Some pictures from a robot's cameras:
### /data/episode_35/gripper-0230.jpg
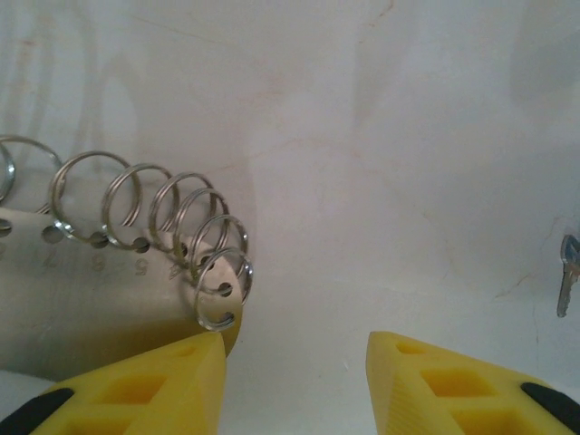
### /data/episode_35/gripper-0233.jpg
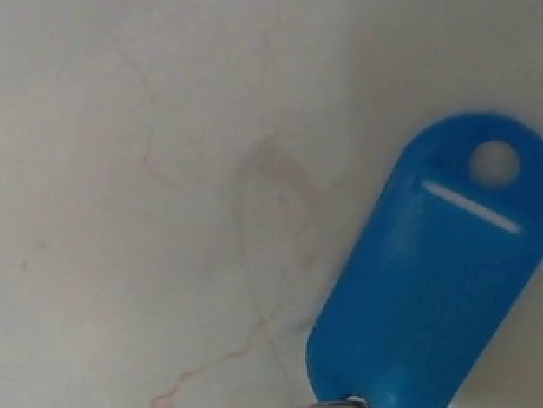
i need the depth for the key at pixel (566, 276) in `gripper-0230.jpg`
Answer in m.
Somewhere near 0.213 meters.

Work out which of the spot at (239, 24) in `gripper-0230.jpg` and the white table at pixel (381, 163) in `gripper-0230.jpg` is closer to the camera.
It looks like the spot at (239, 24) in `gripper-0230.jpg` is nearer.

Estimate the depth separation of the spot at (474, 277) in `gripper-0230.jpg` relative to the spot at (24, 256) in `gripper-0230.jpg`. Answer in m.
Roughly 0.086 meters.

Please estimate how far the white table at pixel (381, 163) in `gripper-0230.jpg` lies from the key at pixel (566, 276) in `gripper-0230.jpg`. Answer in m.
Straight line: 0.157 meters.

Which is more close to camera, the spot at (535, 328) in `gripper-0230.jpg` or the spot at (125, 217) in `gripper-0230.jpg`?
I'd say the spot at (125, 217) in `gripper-0230.jpg`.

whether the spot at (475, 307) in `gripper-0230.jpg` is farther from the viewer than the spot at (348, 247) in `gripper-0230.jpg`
Yes.

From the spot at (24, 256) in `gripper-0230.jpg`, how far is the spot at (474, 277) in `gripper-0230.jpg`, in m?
Estimated: 0.172 meters.

